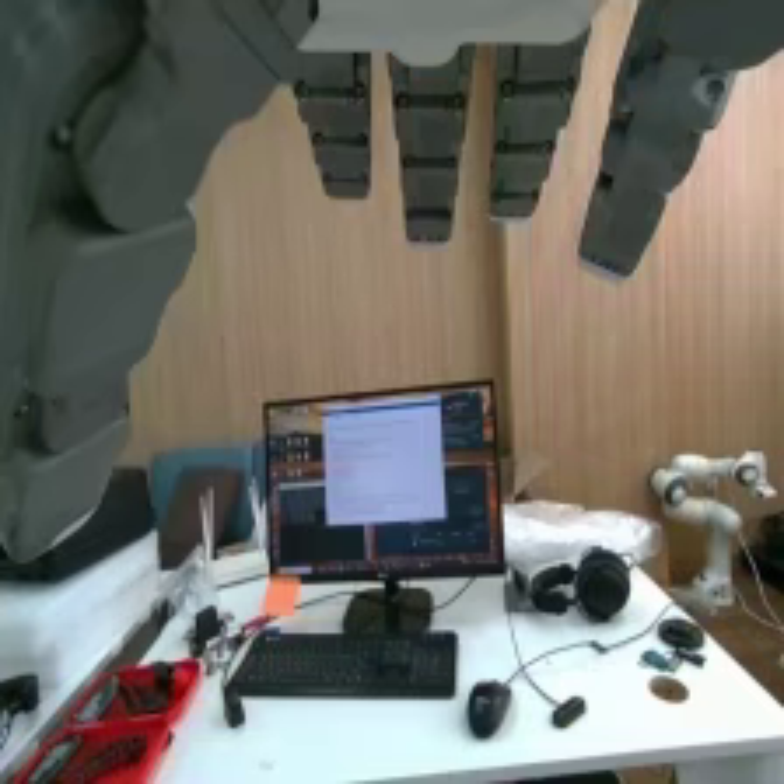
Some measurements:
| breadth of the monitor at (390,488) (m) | 0.529 |
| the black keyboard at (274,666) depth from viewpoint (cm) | 95.8 |
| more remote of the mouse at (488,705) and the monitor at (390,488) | monitor |
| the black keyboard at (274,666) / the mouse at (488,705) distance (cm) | 43.5 |
